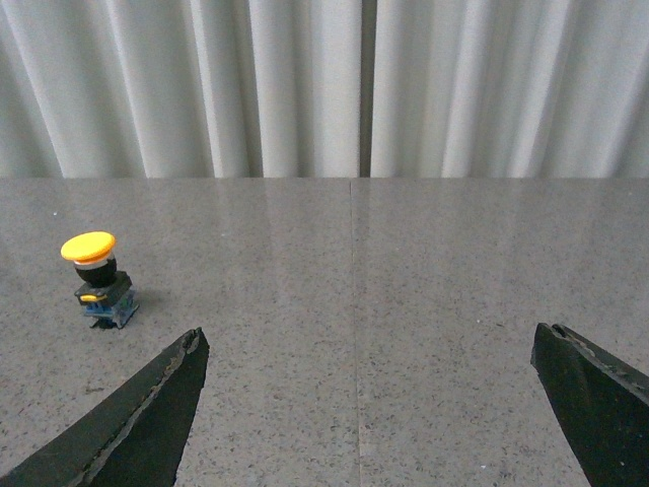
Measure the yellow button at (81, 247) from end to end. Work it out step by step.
True size ≈ 3.8 cm
Edges: (62, 247), (113, 247)
Size in pixels = 113 - 62 = 51 px
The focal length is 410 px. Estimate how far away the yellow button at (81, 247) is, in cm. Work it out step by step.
Distance from the camera = focal length · true size / size in pixels = 410 · 3.8 / 51 = 30.5 cm
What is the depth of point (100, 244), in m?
0.323
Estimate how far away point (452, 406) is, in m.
0.276
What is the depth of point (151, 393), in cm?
7.4
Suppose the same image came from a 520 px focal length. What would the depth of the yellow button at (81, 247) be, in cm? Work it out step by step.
Distance from the camera = focal length · true size / size in pixels = 520 · 3.8 / 51 = 38.7 cm
